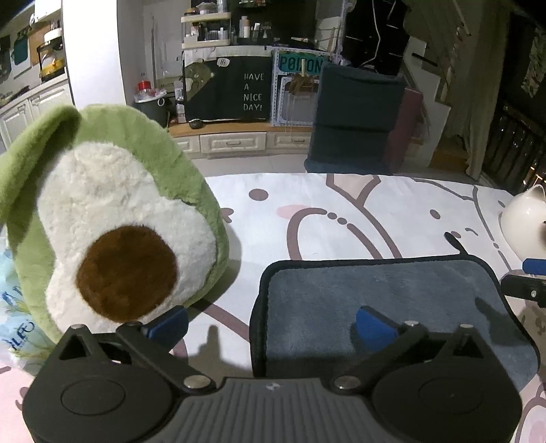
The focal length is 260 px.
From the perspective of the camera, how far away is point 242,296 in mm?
218

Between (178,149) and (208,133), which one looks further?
(208,133)

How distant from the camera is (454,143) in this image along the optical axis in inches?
84.87

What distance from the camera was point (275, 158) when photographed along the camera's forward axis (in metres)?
1.832

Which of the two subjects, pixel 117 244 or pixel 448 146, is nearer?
pixel 117 244

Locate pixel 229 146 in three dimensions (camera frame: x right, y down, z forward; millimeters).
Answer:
(-309, -747, 1734)

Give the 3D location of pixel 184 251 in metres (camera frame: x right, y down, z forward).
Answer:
(-0.059, 0.002, 0.163)

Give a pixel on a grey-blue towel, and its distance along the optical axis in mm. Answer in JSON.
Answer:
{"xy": [382, 300], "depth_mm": 211}

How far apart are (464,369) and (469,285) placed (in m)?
0.241

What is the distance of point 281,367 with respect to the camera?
0.167 metres

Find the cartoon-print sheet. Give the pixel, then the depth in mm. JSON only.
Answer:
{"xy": [341, 211], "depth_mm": 302}

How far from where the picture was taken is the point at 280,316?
0.195m

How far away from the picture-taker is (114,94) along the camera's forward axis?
1.244m

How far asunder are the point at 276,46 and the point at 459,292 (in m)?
1.774

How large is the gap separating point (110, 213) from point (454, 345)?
18.4cm

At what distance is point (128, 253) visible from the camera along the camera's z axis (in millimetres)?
140

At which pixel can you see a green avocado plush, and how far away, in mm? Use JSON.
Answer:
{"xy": [102, 222], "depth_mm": 128}

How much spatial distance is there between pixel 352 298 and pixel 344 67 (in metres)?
0.887

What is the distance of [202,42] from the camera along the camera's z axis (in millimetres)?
1209

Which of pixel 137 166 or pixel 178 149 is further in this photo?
pixel 178 149
